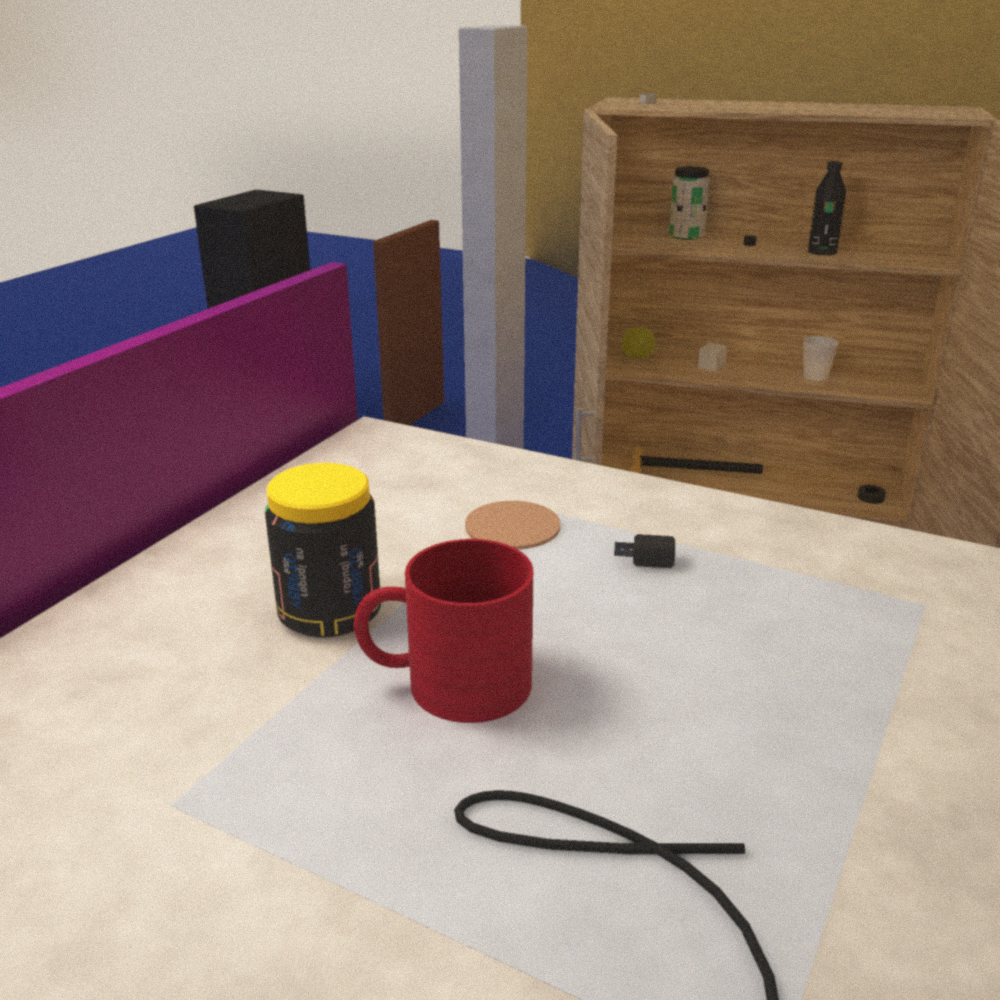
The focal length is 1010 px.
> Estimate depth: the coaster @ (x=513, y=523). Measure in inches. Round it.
37 inches
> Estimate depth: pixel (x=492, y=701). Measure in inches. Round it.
27 inches
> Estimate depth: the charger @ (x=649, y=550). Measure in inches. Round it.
34 inches
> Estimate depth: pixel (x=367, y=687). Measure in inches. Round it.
29 inches
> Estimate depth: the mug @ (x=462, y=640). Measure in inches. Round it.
26 inches
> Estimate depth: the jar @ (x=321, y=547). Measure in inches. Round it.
29 inches
